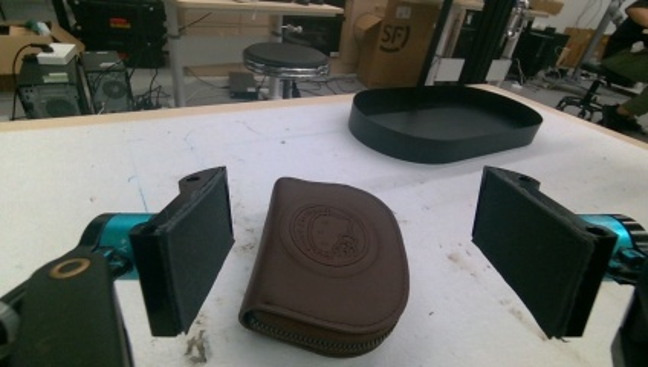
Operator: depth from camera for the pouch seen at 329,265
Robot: 7.0 inches.
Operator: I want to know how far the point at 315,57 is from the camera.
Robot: 47.2 inches.
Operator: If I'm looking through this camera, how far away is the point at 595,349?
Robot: 7.6 inches.
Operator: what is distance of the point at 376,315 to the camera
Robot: 6.4 inches.
